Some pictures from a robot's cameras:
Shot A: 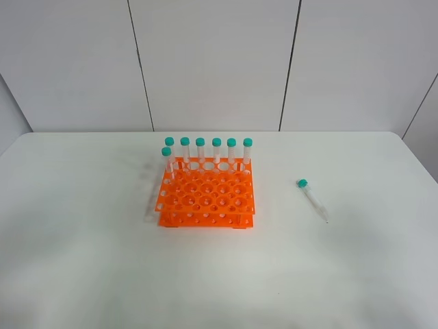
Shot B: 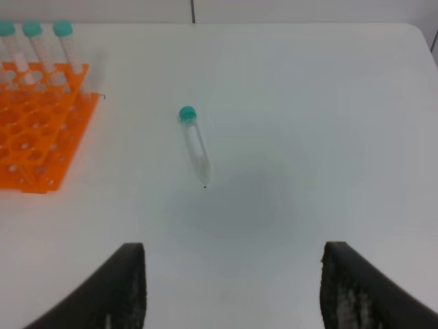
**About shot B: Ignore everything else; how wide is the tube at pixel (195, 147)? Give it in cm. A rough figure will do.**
2 cm

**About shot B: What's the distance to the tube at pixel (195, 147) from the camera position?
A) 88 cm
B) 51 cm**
B)

